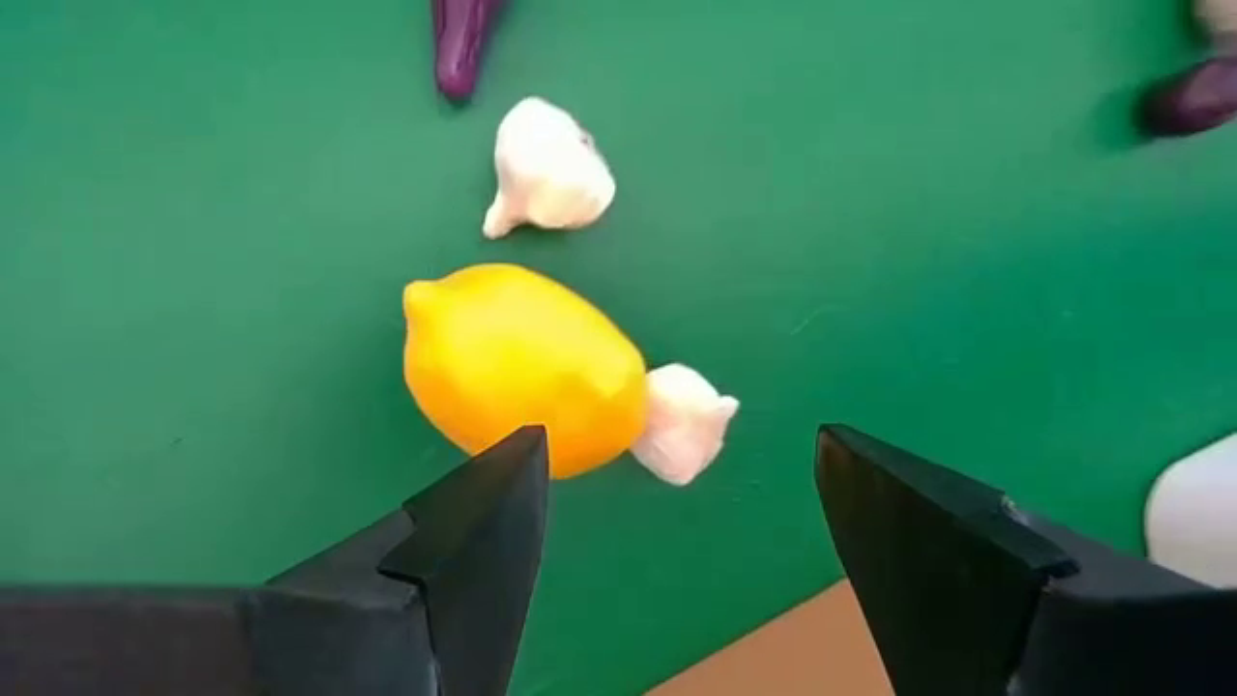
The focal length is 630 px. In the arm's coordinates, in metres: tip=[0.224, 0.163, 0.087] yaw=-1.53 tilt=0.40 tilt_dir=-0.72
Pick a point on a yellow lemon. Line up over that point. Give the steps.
Yellow lemon: at (522, 368)
Where the gripper would land: (609, 418)
Offset right in the picture ≈ -0.021 m
Offset up in the picture ≈ 0.014 m
Picture right, in the arm's axes = (cos(yaw), sin(yaw)) = (cos(-1.53), sin(-1.53)) = (0.041, -0.999)
Picture up, in the arm's axes = (-sin(yaw), cos(yaw)) = (0.999, 0.041)
Move = offset right × picture right + offset up × picture up = -0.021 × (0.041, -0.999) + 0.014 × (0.999, 0.041) = (0.013, 0.022) m
Goal = tip + move = (0.224, 0.163) + (0.013, 0.022) = (0.237, 0.185) m
Distance to move = √(0.013² + 0.022²) = 0.026 m
Already lined up (within 0.02 m)? 0.026 ≥ 0.02, so no
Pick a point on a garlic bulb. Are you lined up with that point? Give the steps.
Garlic bulb: at (681, 420)
Where the gripper would land: (609, 418)
Offset right in the picture ≈ 0.028 m
Offset up in the picture ≈ -0.005 m
Picture right, in the arm's axes = (cos(yaw), sin(yaw)) = (cos(-1.53), sin(-1.53)) = (0.041, -0.999)
Picture up, in the arm's axes = (-sin(yaw), cos(yaw)) = (0.999, 0.041)
Move = offset right × picture right + offset up × picture up = 0.028 × (0.041, -0.999) + (-0.005) × (0.999, 0.041) = (-0.004, -0.028) m
Goal = tip + move = (0.224, 0.163) + (-0.004, -0.028) = (0.220, 0.135) m
Distance to move = √((-0.004)² + (-0.028)²) = 0.028 m
Lined up (within 0.02 m)? 0.028 ≥ 0.02, so no
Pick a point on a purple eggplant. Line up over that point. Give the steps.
Purple eggplant: at (460, 45)
Where the gripper would land: (609, 418)
Offset right in the picture ≈ -0.033 m
Offset up in the picture ≈ 0.099 m
Picture right, in the arm's axes = (cos(yaw), sin(yaw)) = (cos(-1.53), sin(-1.53)) = (0.041, -0.999)
Picture up, in the arm's axes = (-sin(yaw), cos(yaw)) = (0.999, 0.041)
Move = offset right × picture right + offset up × picture up = -0.033 × (0.041, -0.999) + 0.099 × (0.999, 0.041) = (0.098, 0.037) m
Goal = tip + move = (0.224, 0.163) + (0.098, 0.037) = (0.322, 0.200) m
Distance to move = √(0.098² + 0.037²) = 0.105 m
Already lined up (within 0.02 m)? 0.105 ≥ 0.02, so no
